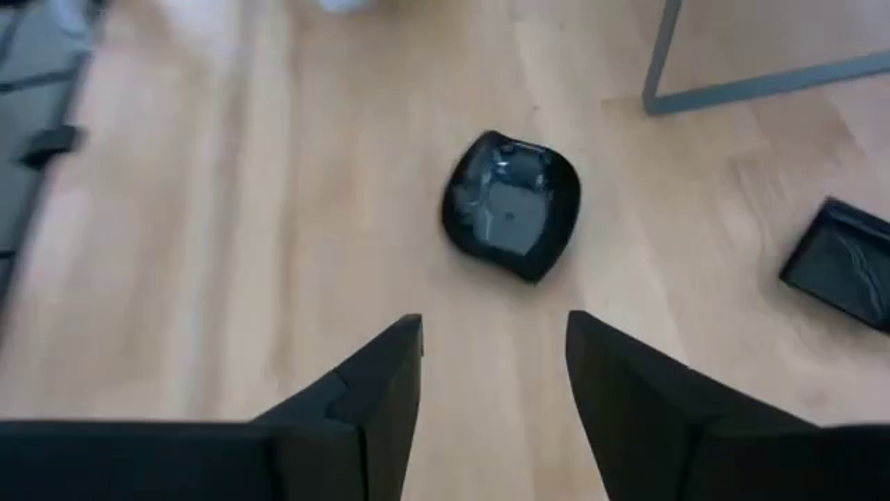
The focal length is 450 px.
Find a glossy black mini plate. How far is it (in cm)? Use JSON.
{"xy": [511, 203], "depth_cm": 28.5}
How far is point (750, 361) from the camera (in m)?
0.242
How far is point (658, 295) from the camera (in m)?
0.265
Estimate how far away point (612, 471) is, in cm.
8.2
